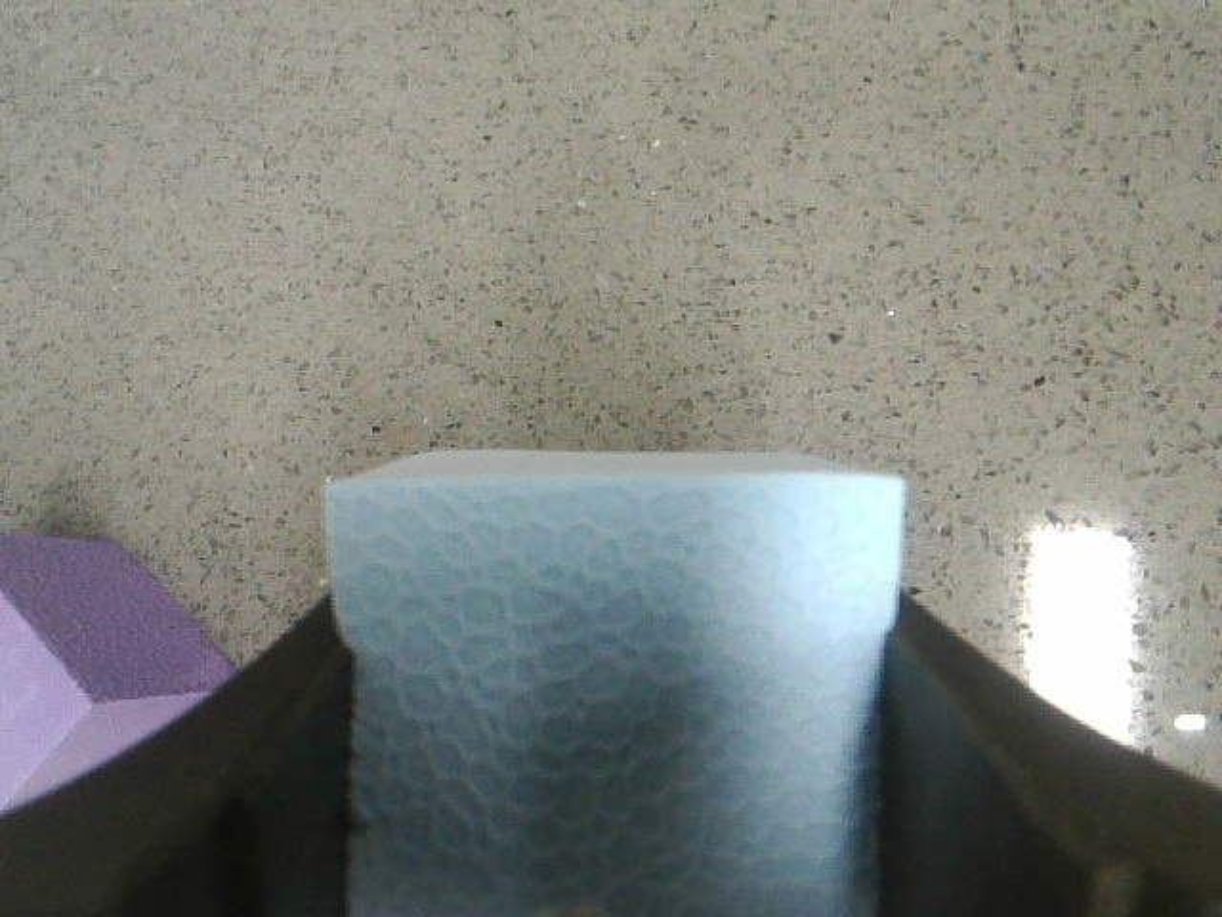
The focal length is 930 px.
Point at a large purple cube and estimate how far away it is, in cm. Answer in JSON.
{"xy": [104, 658], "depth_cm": 21.7}
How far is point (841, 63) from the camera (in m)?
0.266
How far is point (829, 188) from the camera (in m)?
0.258
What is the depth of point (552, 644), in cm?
9.4
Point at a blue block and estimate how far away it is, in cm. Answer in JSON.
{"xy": [617, 650], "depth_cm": 9.4}
